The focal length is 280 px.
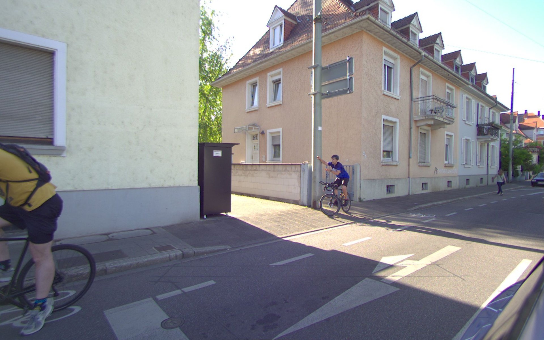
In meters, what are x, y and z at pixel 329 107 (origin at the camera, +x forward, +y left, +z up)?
(13.45, -2.92, 2.73)

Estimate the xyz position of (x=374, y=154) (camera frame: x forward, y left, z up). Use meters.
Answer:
(12.74, -4.78, 0.53)

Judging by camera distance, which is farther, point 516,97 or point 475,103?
point 516,97

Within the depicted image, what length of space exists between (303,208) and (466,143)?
60.2 feet

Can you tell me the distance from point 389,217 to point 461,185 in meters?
15.5

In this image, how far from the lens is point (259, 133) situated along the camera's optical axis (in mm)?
17589

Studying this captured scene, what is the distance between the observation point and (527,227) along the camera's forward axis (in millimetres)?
7236

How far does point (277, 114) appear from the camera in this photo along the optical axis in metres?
16.2

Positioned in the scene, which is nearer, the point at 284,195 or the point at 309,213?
the point at 309,213

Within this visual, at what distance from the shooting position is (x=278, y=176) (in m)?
11.1

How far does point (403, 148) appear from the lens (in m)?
14.6

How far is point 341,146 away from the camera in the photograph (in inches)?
510

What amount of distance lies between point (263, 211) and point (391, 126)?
9.11 meters

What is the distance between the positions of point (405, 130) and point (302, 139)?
5.36 metres

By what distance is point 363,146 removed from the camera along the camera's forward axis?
40.0 ft

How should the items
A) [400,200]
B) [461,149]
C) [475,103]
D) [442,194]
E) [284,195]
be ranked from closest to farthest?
[284,195]
[400,200]
[442,194]
[461,149]
[475,103]

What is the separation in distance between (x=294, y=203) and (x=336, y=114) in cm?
524

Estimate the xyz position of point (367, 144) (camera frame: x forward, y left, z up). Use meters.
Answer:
(12.35, -4.34, 0.94)

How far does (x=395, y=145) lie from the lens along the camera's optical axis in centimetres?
1433

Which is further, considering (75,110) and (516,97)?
(516,97)

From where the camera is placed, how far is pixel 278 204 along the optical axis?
32.6 feet

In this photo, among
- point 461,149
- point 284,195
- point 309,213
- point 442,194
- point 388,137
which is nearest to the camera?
point 309,213

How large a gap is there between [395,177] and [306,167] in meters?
6.39
